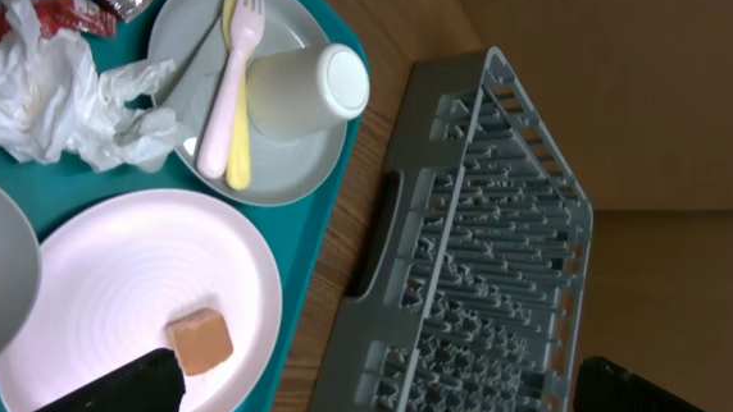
Along its longest axis, the white cup at (x=308, y=82) measures 0.101 m.
The estimated width of the white cup at (x=308, y=82) is 0.061 m.
